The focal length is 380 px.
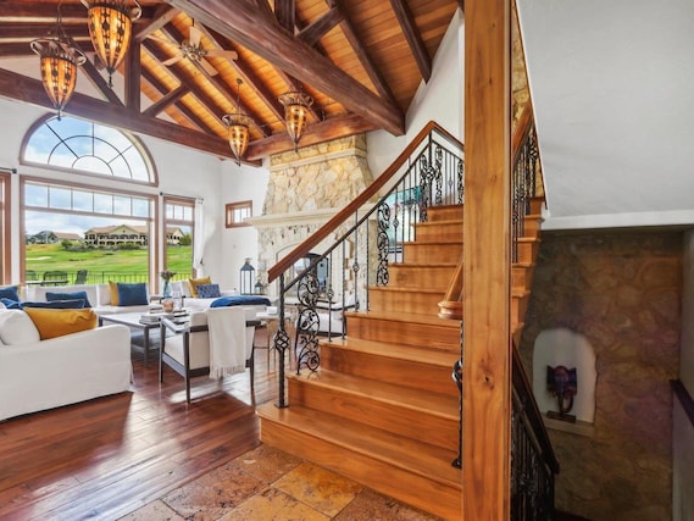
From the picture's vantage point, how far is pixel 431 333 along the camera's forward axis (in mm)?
2546

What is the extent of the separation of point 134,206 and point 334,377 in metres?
7.31

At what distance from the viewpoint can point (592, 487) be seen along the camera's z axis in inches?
136

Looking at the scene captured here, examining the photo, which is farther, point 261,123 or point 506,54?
point 261,123

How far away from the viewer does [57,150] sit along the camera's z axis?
22.6 feet

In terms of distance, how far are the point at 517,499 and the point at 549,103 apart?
6.57 ft

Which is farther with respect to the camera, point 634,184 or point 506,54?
point 634,184

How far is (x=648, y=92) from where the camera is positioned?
1.79 meters

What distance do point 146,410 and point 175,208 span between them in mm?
6564

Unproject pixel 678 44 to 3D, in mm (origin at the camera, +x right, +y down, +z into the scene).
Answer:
(1326, -864, 1556)

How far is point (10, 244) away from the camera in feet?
20.7

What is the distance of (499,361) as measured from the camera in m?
1.31

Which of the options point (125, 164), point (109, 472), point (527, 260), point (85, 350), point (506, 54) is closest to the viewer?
point (506, 54)

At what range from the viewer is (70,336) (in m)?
3.13

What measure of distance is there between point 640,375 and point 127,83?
24.7ft

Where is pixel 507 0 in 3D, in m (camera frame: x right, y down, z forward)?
(0.53, -0.86, 1.27)

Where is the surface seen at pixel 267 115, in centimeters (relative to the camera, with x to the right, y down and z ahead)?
(-161, -294, 772)

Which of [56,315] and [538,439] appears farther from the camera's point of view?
[56,315]

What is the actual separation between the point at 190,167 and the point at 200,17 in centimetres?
610

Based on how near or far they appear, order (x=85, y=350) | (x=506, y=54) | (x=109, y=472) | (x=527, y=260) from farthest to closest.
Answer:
(x=85, y=350), (x=527, y=260), (x=109, y=472), (x=506, y=54)

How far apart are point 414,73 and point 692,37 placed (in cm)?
477

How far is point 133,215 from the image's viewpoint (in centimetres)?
800

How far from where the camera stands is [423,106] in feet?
19.6
